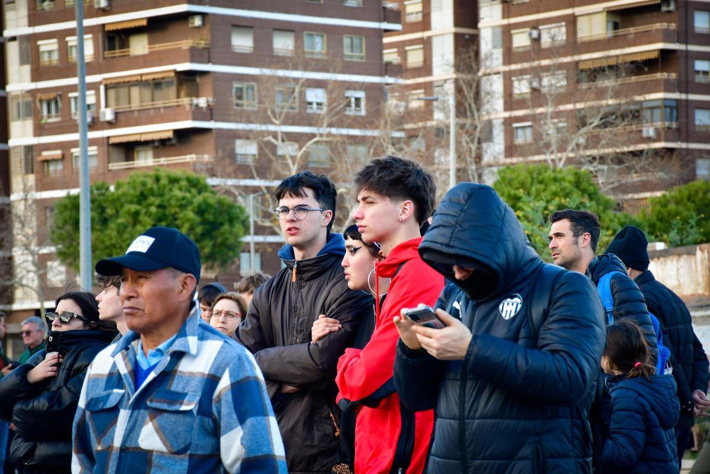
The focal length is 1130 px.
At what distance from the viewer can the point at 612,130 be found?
51469 millimetres

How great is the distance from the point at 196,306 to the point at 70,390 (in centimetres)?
234

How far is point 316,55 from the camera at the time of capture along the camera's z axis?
200 feet

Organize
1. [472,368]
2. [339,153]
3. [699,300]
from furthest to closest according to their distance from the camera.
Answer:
[339,153] → [699,300] → [472,368]

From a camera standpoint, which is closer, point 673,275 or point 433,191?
point 433,191

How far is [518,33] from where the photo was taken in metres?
66.7

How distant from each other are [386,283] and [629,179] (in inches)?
1873

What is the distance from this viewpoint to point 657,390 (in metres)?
6.94

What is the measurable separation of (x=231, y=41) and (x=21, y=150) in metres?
13.7

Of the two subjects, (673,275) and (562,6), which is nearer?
(673,275)

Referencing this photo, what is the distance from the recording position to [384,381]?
17.3 feet

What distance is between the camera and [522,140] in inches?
2574

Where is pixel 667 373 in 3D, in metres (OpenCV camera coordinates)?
(2.25, 0.98, 8.19)

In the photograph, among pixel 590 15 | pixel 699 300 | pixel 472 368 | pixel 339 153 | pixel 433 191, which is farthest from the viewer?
pixel 590 15

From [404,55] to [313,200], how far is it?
2657 inches

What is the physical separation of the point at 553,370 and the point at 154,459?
1.49m

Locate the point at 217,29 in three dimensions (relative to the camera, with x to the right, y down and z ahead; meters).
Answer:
(-7.11, -10.72, 58.62)

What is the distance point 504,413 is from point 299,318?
2.29 metres

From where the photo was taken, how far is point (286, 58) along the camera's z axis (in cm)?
5884

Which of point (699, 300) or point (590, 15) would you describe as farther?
point (590, 15)

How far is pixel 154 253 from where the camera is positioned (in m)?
4.26

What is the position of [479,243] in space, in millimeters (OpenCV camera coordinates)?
(481, 24, 4383)

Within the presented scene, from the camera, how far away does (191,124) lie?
57.5m
